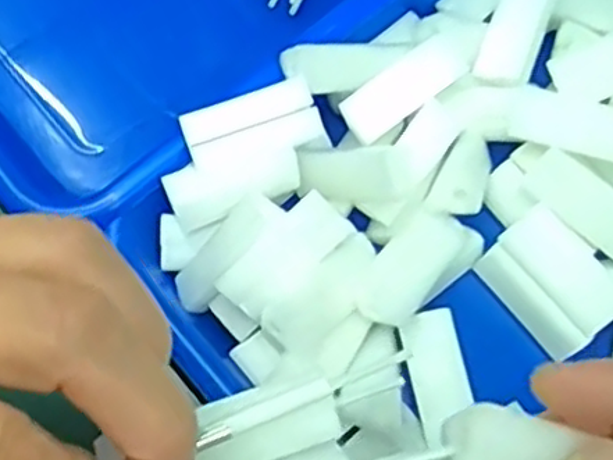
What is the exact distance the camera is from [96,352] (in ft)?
0.471

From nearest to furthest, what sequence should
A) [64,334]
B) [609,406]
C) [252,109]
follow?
[64,334] < [609,406] < [252,109]

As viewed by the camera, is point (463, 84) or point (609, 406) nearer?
point (609, 406)

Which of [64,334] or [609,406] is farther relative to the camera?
[609,406]

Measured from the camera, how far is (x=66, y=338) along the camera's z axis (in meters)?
0.141

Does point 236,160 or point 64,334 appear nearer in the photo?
point 64,334

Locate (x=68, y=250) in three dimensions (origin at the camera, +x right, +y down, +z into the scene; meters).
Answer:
(-0.047, 0.004, 0.157)

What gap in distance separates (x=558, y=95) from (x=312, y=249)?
10.7 centimetres

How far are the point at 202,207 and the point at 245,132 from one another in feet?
0.100

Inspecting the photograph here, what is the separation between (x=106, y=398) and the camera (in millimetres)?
146

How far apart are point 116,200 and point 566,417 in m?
0.166

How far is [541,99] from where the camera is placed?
0.971 feet

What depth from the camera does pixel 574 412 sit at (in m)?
0.183

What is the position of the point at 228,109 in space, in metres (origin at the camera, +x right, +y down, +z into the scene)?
(-0.027, -0.041, 0.273)

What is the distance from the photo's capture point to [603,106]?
292 mm

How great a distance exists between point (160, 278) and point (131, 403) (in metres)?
0.146

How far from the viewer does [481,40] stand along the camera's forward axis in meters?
0.312

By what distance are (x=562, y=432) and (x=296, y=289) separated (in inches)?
4.23

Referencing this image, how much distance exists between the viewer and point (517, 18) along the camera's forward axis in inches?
12.18

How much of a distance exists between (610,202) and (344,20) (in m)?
0.116

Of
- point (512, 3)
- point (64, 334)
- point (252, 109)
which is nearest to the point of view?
point (64, 334)

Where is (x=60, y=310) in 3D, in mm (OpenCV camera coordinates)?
(-45, 15, 144)

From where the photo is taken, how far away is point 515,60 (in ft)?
1.016
